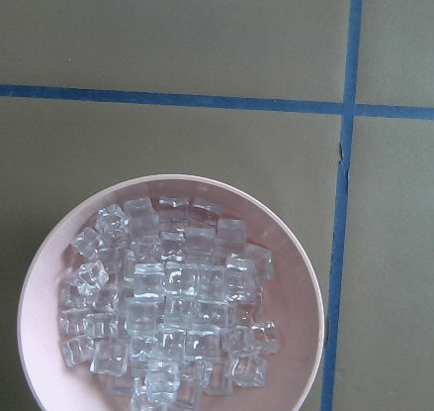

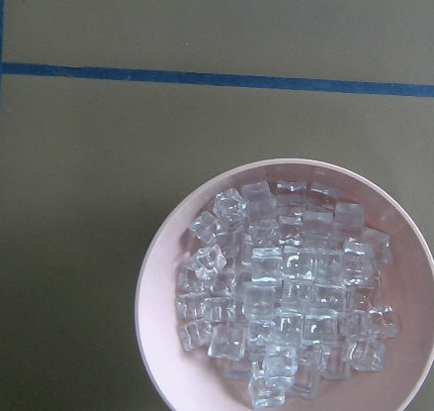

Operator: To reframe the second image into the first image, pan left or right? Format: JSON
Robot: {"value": "right"}
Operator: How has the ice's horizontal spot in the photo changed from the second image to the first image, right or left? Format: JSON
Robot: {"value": "left"}
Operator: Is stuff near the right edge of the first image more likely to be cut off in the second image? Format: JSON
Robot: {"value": "yes"}
